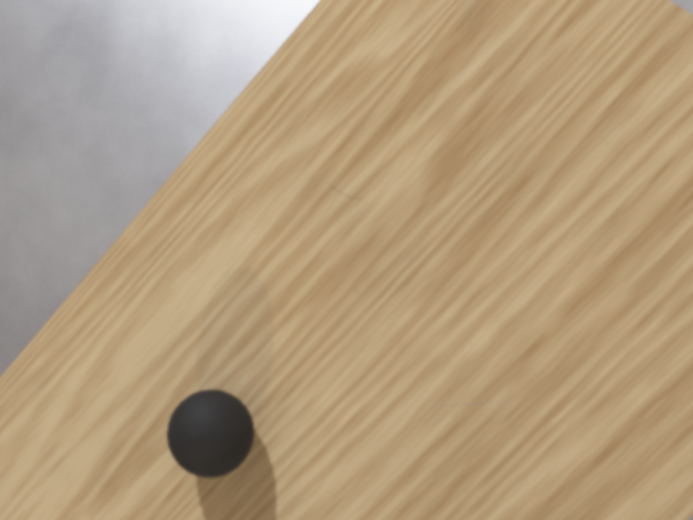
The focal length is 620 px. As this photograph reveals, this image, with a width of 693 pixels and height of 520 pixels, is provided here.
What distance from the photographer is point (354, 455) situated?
0.671 ft

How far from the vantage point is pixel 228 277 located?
0.731 feet

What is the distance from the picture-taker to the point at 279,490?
207mm

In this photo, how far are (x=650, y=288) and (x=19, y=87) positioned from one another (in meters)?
0.250

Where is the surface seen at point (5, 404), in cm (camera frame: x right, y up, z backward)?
(-13.5, -5.7, -23.2)

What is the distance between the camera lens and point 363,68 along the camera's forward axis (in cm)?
22.6

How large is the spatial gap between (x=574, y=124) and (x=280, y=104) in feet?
0.327

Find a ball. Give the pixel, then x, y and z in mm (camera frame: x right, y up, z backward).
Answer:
(210, 433), at (-42, -54, -186)

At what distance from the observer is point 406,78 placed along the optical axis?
0.222 meters

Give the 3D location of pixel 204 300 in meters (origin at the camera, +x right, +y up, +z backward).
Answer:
(-0.052, -0.015, -0.223)

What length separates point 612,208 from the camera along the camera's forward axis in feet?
0.664

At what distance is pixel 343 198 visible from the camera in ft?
0.720

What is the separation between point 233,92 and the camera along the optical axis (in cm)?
23.5
